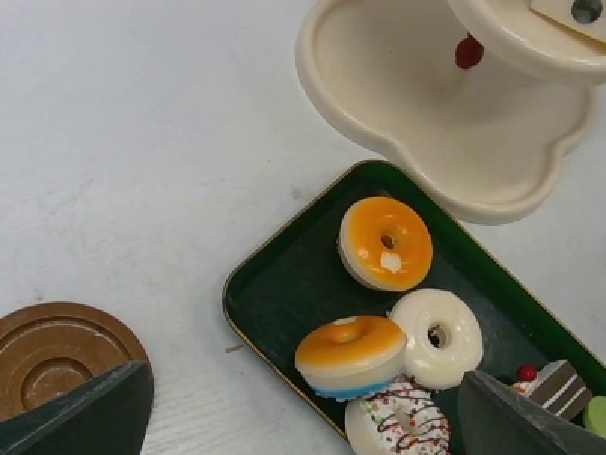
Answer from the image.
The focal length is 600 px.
Am I, at my fingertips, closer than 20 cm to the cream donut at 443,339? Answer: No
How far forward until the jaws are level with the layered donut at 350,357? Answer: 11.6 cm
How far should I advance the hand so its fingertips are level with the green macaron at 605,418? Answer: 13.5 cm
